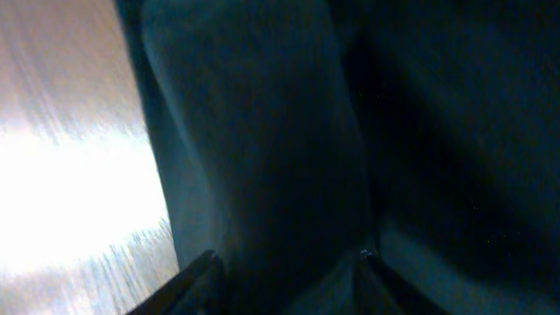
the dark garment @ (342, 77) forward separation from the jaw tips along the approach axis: 9.6 cm
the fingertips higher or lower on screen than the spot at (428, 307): higher
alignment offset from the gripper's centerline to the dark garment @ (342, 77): right 3.0 cm / up 4.2 cm
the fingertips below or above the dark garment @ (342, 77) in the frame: below
